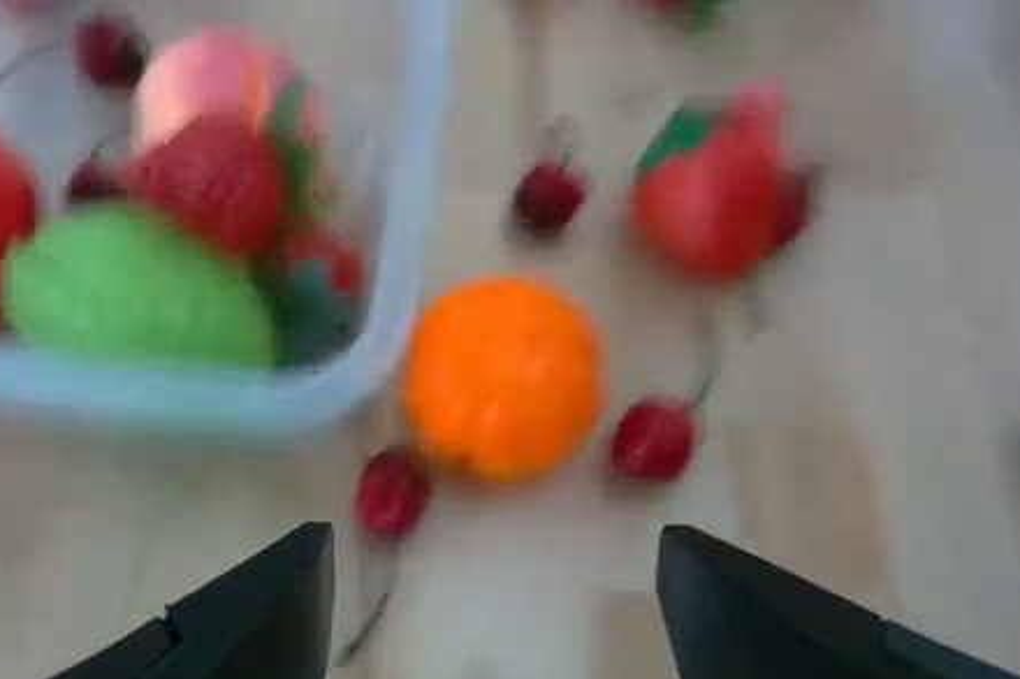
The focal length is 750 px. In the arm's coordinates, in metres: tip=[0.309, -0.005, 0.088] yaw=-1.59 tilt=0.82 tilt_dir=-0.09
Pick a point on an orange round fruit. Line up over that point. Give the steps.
Orange round fruit: at (504, 351)
Spot straight below the gripper: (447, 661)
Offset right in the image ≈ 0.011 m
Offset up in the image ≈ 0.066 m
Image right, in the arm's axes = (cos(yaw), sin(yaw)) = (cos(-1.59), sin(-1.59)) = (-0.019, -1.000)
Image up, in the arm's axes = (-sin(yaw), cos(yaw)) = (1.000, -0.019)
Move = offset right × image right + offset up × image up = 0.011 × (-0.019, -1.000) + 0.066 × (1.000, -0.019) = (0.066, -0.012) m
Goal = tip + move = (0.309, -0.005) + (0.066, -0.012) = (0.375, -0.017) m
Length of the move = √(0.066² + (-0.012)²) = 0.067 m
Lined up before the move (within 0.02 m)? 0.067 ≥ 0.02, so no
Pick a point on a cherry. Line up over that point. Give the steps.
Cherry: at (390, 501)
Spot straight below the gripper: (447, 661)
Offset right in the image ≈ -0.015 m
Offset up in the image ≈ 0.038 m
Image right, in the arm's axes = (cos(yaw), sin(yaw)) = (cos(-1.59), sin(-1.59)) = (-0.019, -1.000)
Image up, in the arm's axes = (-sin(yaw), cos(yaw)) = (1.000, -0.019)
Move = offset right × image right + offset up × image up = -0.015 × (-0.019, -1.000) + 0.038 × (1.000, -0.019) = (0.038, 0.014) m
Goal = tip + move = (0.309, -0.005) + (0.038, 0.014) = (0.347, 0.009) m
Length of the move = √(0.038² + 0.014²) = 0.040 m
Lined up before the move (within 0.02 m)? 0.040 ≥ 0.02, so no
